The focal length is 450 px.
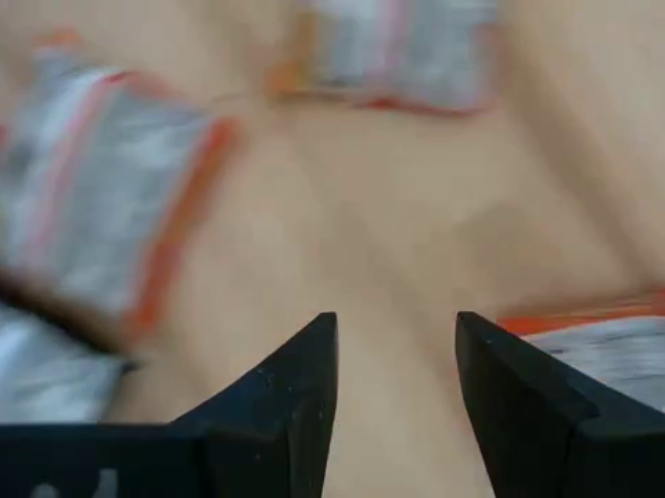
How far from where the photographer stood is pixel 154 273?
26.9 centimetres

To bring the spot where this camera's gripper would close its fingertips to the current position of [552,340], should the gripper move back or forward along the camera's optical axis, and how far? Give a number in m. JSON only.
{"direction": "forward", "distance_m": 0.127}

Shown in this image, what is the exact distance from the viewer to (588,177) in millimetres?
266

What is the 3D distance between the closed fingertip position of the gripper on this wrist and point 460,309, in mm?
176

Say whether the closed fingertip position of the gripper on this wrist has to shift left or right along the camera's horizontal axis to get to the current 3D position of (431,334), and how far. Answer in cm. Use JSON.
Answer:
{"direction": "right", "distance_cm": 4.4}

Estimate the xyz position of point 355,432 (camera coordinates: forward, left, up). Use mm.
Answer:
(277, -15, -114)

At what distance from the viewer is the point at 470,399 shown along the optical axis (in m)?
0.094

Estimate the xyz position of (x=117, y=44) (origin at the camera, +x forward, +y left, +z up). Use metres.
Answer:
(0.281, 0.131, 0.125)

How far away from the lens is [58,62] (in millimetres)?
284

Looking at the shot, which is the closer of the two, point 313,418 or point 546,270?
point 313,418

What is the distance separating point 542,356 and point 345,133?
0.217 metres

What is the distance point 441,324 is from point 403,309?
0.082 ft

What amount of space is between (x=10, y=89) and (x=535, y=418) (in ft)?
1.113

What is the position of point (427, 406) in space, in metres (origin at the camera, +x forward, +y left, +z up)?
(0.274, -0.059, -0.097)

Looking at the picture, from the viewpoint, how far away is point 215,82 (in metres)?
0.278

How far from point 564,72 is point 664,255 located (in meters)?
0.129

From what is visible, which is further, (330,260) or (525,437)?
(330,260)

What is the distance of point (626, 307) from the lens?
0.786 ft

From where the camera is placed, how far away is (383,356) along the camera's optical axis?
0.275 metres

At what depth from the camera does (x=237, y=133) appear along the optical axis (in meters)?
0.278

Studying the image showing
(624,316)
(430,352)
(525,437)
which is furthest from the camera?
(430,352)

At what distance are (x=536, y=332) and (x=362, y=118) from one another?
16.1 cm

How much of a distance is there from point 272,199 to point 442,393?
15.9cm

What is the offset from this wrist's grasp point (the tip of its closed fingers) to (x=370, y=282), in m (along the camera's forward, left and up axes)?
(0.166, -0.006, -0.002)

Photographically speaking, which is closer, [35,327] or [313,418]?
[313,418]

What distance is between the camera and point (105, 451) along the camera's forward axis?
0.036 metres

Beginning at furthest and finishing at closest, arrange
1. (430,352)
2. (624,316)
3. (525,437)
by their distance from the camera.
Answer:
(430,352) → (624,316) → (525,437)
